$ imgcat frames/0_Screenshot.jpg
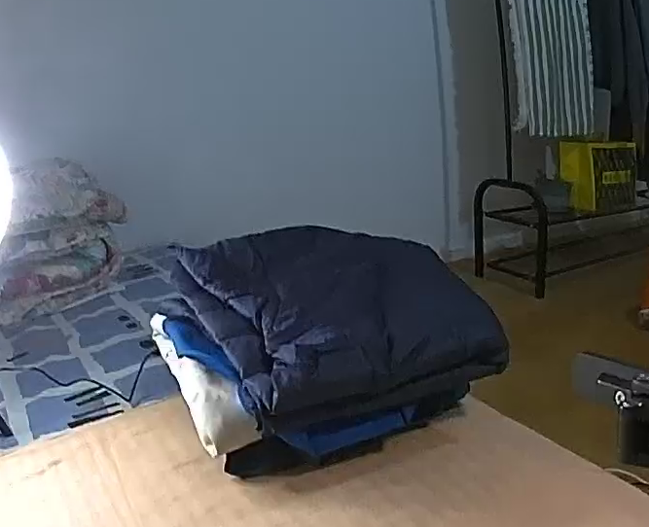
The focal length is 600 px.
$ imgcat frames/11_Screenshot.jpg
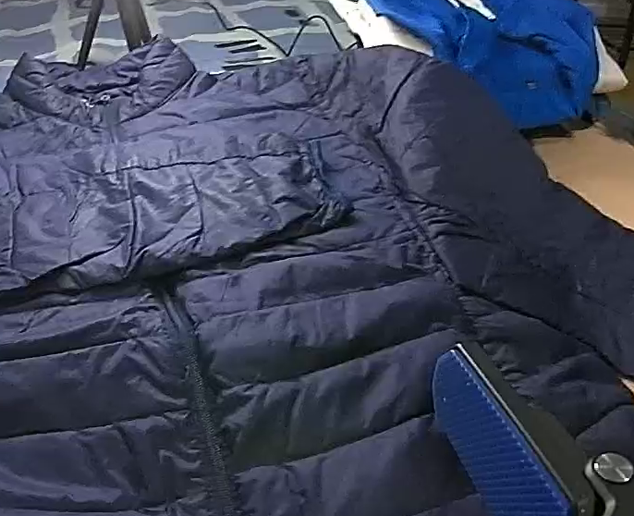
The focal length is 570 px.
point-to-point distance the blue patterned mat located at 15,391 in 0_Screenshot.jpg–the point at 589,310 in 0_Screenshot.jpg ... 1.9m
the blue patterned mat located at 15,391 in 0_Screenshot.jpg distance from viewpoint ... 0.9m
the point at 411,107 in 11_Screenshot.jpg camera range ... 0.5m
